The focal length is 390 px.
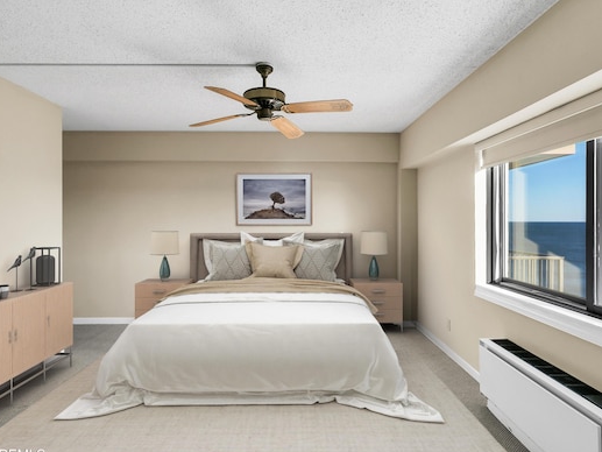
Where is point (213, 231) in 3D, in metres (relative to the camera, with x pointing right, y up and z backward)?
(-1.16, -0.07, -5.18)

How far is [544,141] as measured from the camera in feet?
8.04

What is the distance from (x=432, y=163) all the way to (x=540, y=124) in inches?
79.0

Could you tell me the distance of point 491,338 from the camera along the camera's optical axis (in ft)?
9.97

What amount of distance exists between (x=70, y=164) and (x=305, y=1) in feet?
14.4

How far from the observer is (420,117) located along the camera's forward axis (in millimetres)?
4246

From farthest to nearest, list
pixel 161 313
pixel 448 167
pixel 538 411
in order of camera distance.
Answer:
pixel 448 167, pixel 161 313, pixel 538 411

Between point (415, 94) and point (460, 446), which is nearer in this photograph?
point (460, 446)

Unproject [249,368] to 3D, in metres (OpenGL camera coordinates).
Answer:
(-0.36, -1.00, -2.73)

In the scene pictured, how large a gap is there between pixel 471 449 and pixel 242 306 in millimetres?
1855

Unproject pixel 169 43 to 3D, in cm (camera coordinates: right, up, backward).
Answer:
(-86, 119, -254)

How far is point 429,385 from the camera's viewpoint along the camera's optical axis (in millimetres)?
3137

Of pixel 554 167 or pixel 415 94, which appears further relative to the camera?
pixel 415 94

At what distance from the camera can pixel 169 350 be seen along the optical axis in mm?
2729

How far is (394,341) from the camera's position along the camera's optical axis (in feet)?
14.4

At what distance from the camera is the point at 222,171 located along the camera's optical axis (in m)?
5.18

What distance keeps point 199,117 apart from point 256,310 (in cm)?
237

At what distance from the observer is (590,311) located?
214 centimetres

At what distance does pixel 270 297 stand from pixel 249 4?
2268 mm

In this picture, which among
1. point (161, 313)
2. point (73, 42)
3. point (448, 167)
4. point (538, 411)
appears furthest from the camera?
point (448, 167)

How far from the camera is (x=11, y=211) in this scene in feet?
10.7

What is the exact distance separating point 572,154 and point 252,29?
2104mm
